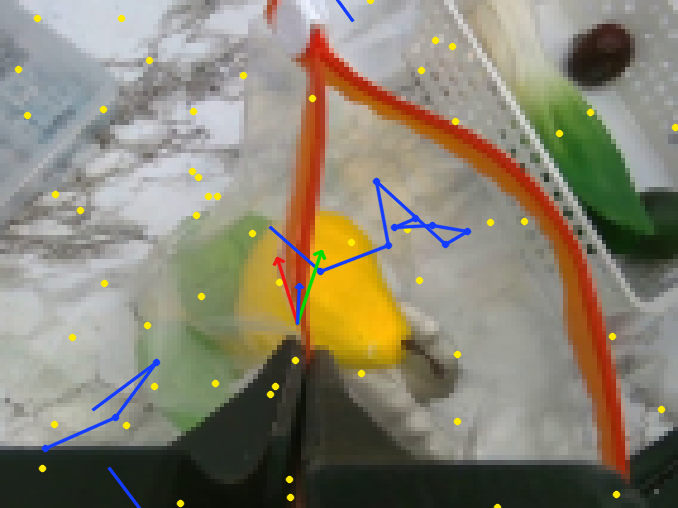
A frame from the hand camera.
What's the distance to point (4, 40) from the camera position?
36.7 cm
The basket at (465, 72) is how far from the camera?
41.9 cm
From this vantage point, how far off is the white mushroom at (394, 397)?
23.2 cm
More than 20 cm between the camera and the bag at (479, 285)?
Yes
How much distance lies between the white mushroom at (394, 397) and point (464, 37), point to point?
28.1 cm
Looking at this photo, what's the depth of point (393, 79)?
47.4 cm
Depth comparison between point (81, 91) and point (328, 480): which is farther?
Point (81, 91)
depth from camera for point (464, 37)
40.3 cm
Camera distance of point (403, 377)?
25.8 cm
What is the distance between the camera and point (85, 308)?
34.8 cm
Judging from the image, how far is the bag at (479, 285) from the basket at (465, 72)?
16.0 cm
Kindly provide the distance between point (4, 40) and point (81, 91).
6.7 cm
